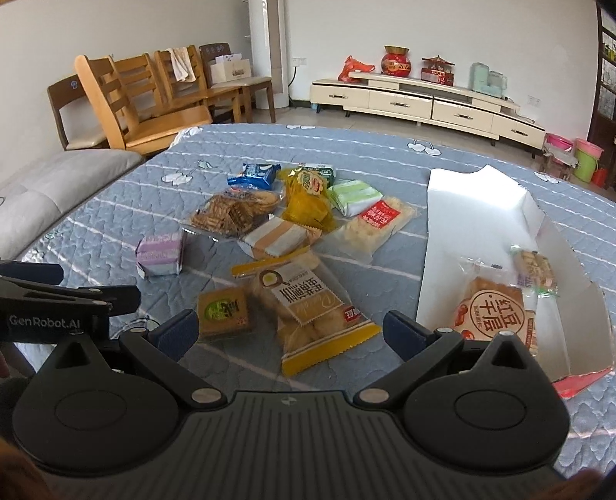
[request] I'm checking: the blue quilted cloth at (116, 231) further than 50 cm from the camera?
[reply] No.
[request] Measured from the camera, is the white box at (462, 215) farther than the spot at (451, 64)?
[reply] No.
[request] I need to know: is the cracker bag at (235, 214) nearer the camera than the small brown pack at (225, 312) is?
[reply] No.
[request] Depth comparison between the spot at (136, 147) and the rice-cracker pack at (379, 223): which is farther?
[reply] spot at (136, 147)
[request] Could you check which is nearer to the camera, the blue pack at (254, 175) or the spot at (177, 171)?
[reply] blue pack at (254, 175)
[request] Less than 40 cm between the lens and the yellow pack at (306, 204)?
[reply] Yes.
